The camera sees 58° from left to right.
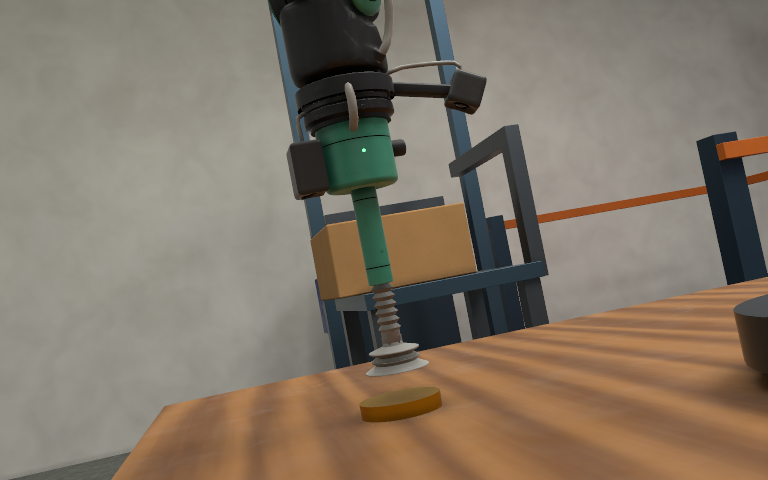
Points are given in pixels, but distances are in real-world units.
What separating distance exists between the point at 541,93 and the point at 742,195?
3787 mm

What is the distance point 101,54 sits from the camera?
5400 millimetres

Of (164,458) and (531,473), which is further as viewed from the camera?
(164,458)

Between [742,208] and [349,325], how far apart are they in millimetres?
1658

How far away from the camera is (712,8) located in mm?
6643

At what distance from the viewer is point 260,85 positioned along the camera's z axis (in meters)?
5.641

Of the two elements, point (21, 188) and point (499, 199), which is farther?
point (499, 199)

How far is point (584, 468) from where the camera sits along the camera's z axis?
27.9cm

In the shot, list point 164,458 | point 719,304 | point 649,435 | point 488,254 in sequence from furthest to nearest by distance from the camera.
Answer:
point 488,254, point 719,304, point 164,458, point 649,435

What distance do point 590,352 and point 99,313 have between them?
5.198m

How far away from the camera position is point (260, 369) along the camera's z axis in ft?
17.770

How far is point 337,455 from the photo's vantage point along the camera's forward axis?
380 millimetres

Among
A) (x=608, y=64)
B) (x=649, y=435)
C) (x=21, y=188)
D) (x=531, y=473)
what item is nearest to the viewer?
(x=531, y=473)

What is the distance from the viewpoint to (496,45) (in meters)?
6.123

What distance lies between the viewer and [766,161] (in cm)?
659.9

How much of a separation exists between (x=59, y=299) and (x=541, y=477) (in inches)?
215.96

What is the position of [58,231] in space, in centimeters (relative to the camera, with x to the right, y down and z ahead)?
(-244.3, -6.4, 520.5)

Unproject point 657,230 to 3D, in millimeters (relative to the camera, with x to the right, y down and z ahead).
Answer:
(2476, -86, 6278)

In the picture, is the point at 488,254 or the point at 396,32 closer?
the point at 488,254

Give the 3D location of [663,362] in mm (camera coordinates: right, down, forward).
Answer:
(190, 83, 471)

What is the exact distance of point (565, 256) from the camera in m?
6.061

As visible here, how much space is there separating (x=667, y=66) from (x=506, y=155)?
14.844 ft

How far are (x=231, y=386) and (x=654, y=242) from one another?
389.2 centimetres
